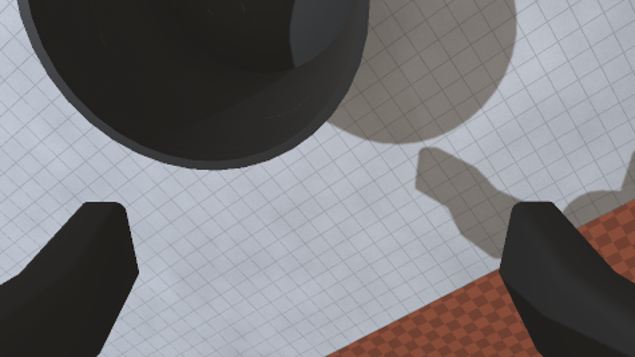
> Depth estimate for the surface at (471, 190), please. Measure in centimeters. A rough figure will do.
26 cm
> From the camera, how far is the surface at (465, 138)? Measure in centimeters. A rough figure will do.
25 cm
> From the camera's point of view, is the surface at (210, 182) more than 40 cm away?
No
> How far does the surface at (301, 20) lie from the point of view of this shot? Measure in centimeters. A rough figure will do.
23 cm
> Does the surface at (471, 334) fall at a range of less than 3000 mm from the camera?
Yes
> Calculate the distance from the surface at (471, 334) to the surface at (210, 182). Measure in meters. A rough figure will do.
1.37 m
